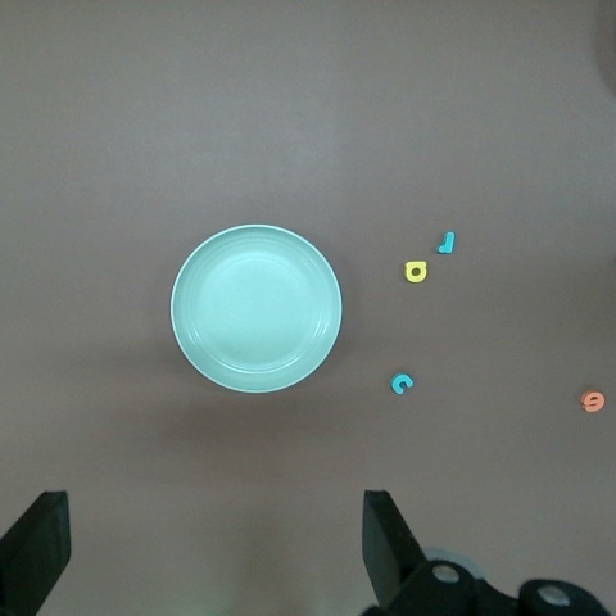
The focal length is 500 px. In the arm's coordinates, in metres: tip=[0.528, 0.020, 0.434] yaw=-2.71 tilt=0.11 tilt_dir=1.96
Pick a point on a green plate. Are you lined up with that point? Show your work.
Green plate: at (257, 308)
Spot straight below the gripper: (241, 294)
Error right in the image ≈ 0.017 m
Error up in the image ≈ -0.018 m
Image right, in the arm's axes = (cos(yaw), sin(yaw)) = (cos(-2.71), sin(-2.71)) = (-0.908, -0.418)
Image up, in the arm's axes = (-sin(yaw), cos(yaw)) = (0.418, -0.908)
Move = error right · image right + error up · image up = 0.017 · (-0.908, -0.418) + (-0.018) · (0.418, -0.908) = (-0.023, 0.009) m
Target = tip + move = (0.528, 0.020) + (-0.023, 0.009) = (0.505, 0.029) m
Distance to move = √((-0.023)² + 0.009²) = 0.025 m
Lined up (within 0.02 m)? 0.025 ≥ 0.02, so no
